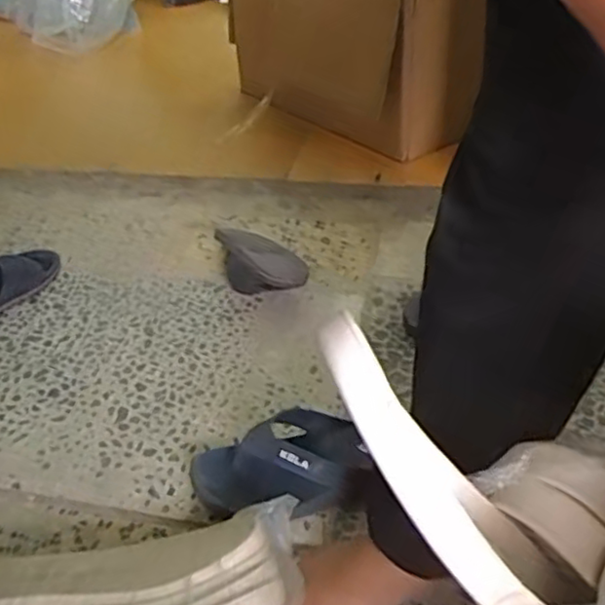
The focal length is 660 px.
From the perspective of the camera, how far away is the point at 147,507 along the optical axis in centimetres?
67.8

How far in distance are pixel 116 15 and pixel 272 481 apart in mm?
1741

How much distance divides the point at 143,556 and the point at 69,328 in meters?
0.424

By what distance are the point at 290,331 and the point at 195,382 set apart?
6.00 inches

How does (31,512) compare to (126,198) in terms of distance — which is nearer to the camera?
(31,512)

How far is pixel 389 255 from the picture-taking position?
1034 millimetres

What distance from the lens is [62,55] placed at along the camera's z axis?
6.591 ft

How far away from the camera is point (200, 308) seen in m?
0.943

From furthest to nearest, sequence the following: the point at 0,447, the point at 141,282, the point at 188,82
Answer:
1. the point at 188,82
2. the point at 141,282
3. the point at 0,447

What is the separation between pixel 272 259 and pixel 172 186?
0.406 metres

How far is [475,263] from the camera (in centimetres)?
42.8

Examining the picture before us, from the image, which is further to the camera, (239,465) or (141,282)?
(141,282)

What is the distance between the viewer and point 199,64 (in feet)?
7.273

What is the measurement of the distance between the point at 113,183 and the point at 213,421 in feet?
2.167

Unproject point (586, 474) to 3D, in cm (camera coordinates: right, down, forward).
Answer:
(16.7, 10.1, 39.6)

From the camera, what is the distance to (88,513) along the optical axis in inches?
26.45

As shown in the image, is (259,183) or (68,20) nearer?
(259,183)

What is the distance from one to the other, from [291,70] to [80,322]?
73.4 centimetres

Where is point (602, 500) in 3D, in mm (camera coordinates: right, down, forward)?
(174, 114, 392)

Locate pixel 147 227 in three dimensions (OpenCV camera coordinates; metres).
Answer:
(-0.265, -0.129, 1.120)

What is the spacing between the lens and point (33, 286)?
0.974 m

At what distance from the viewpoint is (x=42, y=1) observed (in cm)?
196.5

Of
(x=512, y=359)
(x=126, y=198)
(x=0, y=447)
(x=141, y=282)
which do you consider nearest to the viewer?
(x=512, y=359)
